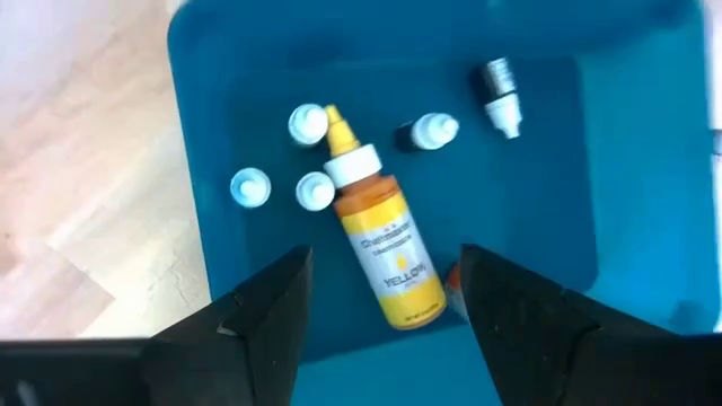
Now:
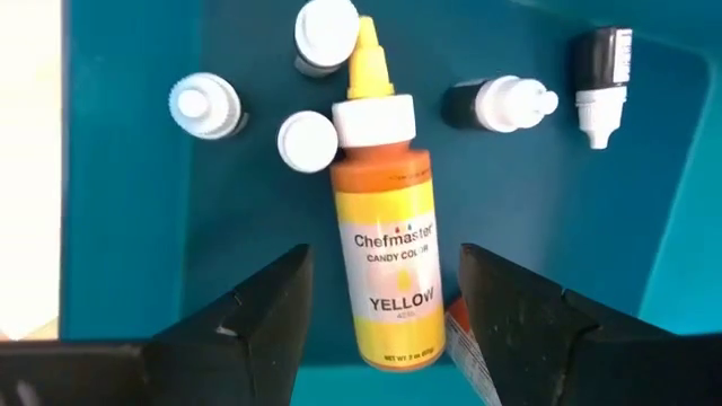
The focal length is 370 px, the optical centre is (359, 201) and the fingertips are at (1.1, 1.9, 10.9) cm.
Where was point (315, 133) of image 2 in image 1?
[318, 185]
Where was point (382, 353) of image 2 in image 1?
[403, 316]
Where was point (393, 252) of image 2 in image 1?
[388, 244]
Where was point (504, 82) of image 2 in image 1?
[425, 119]
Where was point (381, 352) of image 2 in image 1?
[402, 316]
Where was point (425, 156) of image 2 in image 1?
[392, 177]
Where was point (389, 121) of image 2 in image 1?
[362, 163]
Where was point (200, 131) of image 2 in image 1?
[253, 202]
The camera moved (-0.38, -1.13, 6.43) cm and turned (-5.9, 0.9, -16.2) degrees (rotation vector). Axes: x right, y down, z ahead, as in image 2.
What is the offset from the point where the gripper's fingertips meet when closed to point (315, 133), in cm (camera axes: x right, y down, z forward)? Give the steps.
Same point in image 1: (318, 185)
Lens distortion: small
Corrected for the turn = (318, 185) rotated by (5.9, -0.9, 16.2) degrees = (323, 135)
Shift in x = 323 − 315 = 8 px, too small to triangulate
Depth by eye ≈ 10.7 cm
Right of the camera = (x − centre x) × depth ÷ focal length = (315 − 359) × 10.7 ÷ 370 = -1.3 cm
Down from the camera = (y − centre y) × depth ÷ focal length = (133 − 201) × 10.7 ÷ 370 = -2.0 cm
Offset = (right, down, depth) − fingertips = (-1.3, -2.0, 10.7) − (1.1, 1.9, 10.9) = (-2.4, -3.9, -0.2) cm
If I closed now, would that point be between the fingertips? no
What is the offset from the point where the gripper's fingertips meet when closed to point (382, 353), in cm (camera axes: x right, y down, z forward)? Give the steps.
Same point in image 1: (403, 316)
Lens distortion: small
Corrected for the turn = (403, 316) rotated by (5.9, -0.9, 16.2) degrees = (368, 282)
Shift in y = 282 − 353 = -71 px
Pixels from centre = 282 − 201 = 81 px
Depth = (focal length × move down − pixels from centre × move ahead) ÷ shift = (370 × (-1.13) − 81 × 6.43) ÷ (-71) = (-418.1 − 520.83) ÷ (-71) = -938.93 ÷ (-71) = 13.2 cm
Right of the camera = (x − centre x) × depth ÷ focal length = (382 − 359) × 13.2 ÷ 370 = 0.8 cm
Down from the camera = (y − centre y) × depth ÷ focal length = (353 − 201) × 13.2 ÷ 370 = 5.4 cm
Offset = (right, down, depth) − fingertips = (0.8, 5.4, 13.2) − (1.1, 1.9, 10.9) = (-0.3, 3.5, 2.3) cm
If I closed now, would that point be between the fingertips? no
